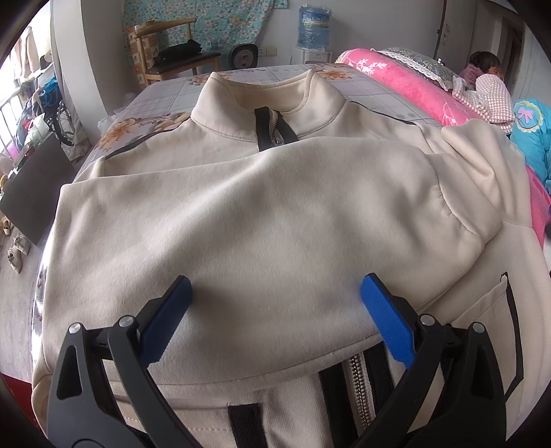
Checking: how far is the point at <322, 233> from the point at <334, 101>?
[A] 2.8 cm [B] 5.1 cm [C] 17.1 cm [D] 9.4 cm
[C] 17.1 cm

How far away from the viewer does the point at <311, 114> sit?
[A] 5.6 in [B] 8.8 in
[B] 8.8 in

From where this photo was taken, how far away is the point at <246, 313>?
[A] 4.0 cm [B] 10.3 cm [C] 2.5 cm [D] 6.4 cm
[B] 10.3 cm

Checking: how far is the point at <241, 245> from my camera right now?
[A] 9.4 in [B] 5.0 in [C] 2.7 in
[B] 5.0 in

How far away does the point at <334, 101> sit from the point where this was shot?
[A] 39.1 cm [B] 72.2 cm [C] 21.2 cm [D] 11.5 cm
[C] 21.2 cm

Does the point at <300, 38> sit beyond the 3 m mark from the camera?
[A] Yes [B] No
[B] No

